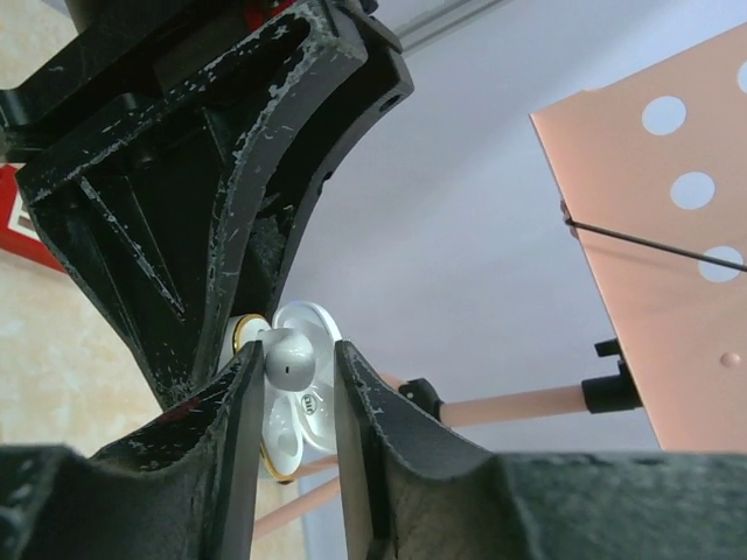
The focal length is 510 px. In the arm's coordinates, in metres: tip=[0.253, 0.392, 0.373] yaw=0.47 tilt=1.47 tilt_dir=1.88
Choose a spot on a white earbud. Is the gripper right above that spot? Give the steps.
White earbud: at (288, 358)
Going straight down, the gripper lands at: (298, 353)
Error right in the picture ≈ -0.002 m
Error up in the picture ≈ -0.001 m
Picture right, in the arm's axes = (cos(yaw), sin(yaw)) = (cos(0.47), sin(0.47)) = (0.892, 0.453)
Picture up, in the arm's axes = (-sin(yaw), cos(yaw)) = (-0.453, 0.892)
Move = error right * picture right + error up * picture up = -0.002 * (0.892, 0.453) + (-0.001) * (-0.453, 0.892) = (-0.001, -0.002) m
Target = tip + move = (0.253, 0.392) + (-0.001, -0.002) = (0.252, 0.390) m
Distance to move = sqrt((-0.001)^2 + (-0.002)^2) = 0.002 m
Lined up (within 0.02 m)? 0.002 < 0.02, so yes
